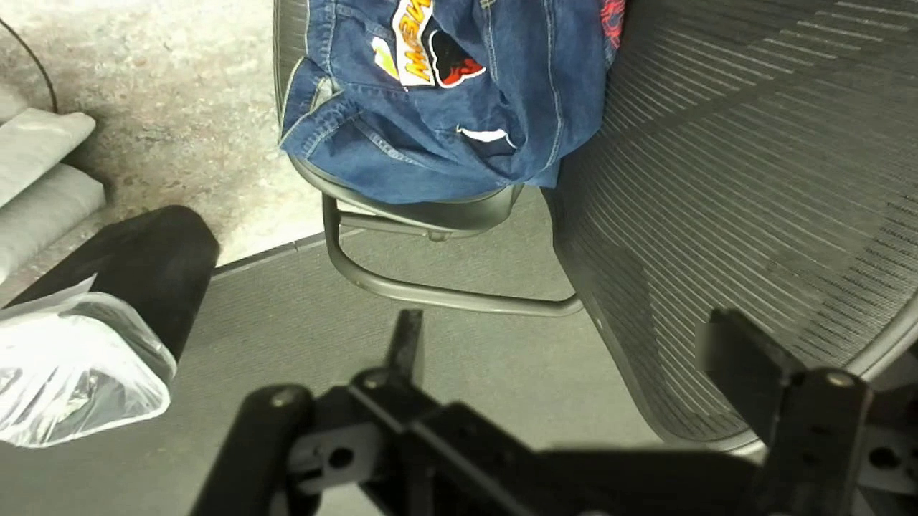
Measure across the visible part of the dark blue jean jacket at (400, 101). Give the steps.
True size ≈ 46.1 cm
Endpoints: (285, 101), (602, 101)
Size in pixels = 602 − 285 = 317 px
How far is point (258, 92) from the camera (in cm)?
125.8
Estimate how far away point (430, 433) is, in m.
0.091
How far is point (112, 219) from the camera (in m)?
1.403
